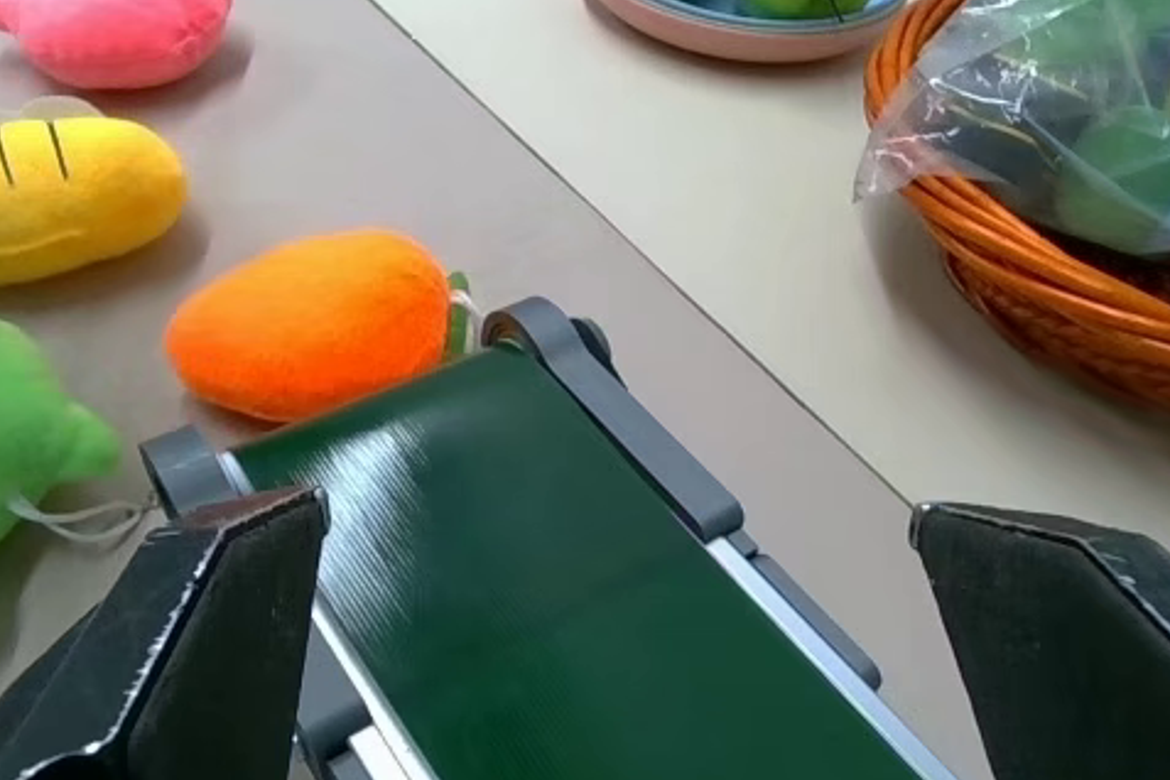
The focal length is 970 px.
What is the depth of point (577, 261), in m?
0.384
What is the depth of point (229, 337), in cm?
29.3
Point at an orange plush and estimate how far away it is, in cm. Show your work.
Location: (327, 322)
Opposite edges: (179, 376), (442, 274)
Size in the image = sqrt((442 - 179)**2 + (376 - 274)**2) = 282 px
True size ~ 8.7 cm
Distance = focal length * true size / size in the image = 970 * 8.7 / 282 = 29.9 cm
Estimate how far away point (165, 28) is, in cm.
41.6
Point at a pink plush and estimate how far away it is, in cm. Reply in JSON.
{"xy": [118, 11], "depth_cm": 40.9}
